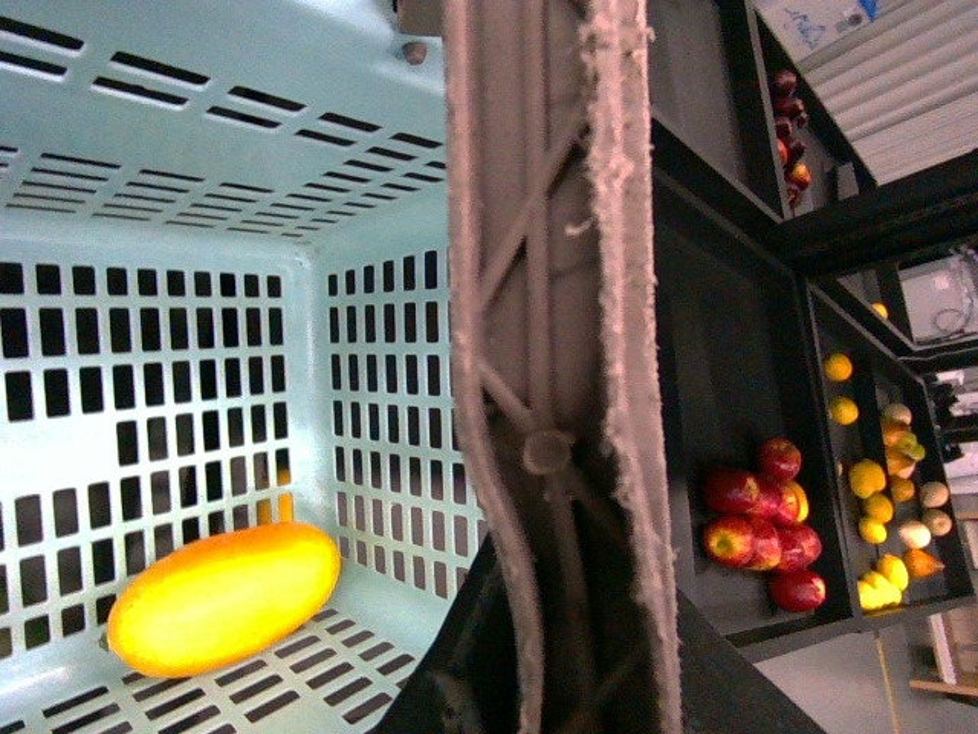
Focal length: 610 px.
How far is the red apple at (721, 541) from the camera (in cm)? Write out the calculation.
Actual size ≈ 7.5 cm
Edges: (703, 541), (754, 541)
Size in the image = 754 − 703 = 51 px
Depth = focal length × actual size ÷ size in the image = 610 × 7.5 ÷ 51 = 89.7 cm
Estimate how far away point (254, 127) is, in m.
0.19
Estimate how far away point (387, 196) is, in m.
0.27
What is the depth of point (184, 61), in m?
0.15
